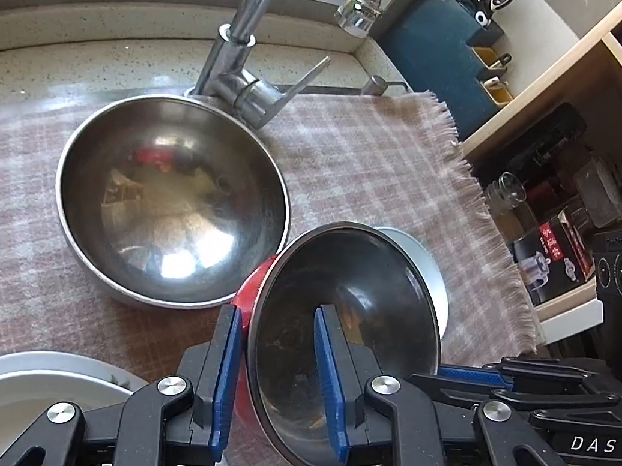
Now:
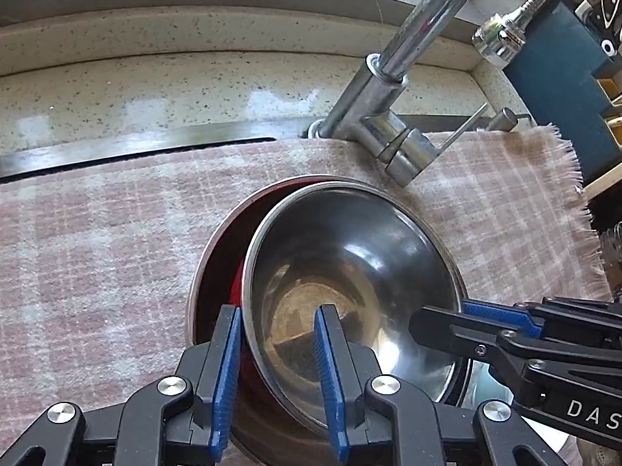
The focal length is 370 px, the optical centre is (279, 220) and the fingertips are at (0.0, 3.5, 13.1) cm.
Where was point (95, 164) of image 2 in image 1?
[16, 117]
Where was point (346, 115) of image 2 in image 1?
[209, 75]
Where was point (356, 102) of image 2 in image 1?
[215, 64]
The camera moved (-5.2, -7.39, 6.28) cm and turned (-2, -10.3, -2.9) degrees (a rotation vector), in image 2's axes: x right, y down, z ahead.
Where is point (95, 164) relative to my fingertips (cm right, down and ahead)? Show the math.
Same point in image 1: (16, 117)
Lens distortion: too large to triangulate
Depth by eye ≈ 24.6 cm
Right of the camera ≈ -13.5 cm
Down from the camera ≈ -4.1 cm
From the fingertips = (right, down, depth) - fingertips = (-13.5, -4.1, 24.6) - (0.0, 3.5, 13.1) = (-13.5, -7.6, 11.5) cm
Between the fingers? no
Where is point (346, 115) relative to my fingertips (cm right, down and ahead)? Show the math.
Same point in image 1: (209, 75)
Lens distortion: too large to triangulate
Depth by eye ≈ 27.5 cm
Right of the camera ≈ 5.2 cm
Down from the camera ≈ -8.1 cm
From the fingertips = (right, down, depth) - fingertips = (5.2, -8.1, 27.5) - (0.0, 3.5, 13.1) = (5.2, -11.6, 14.4) cm
Between the fingers? no
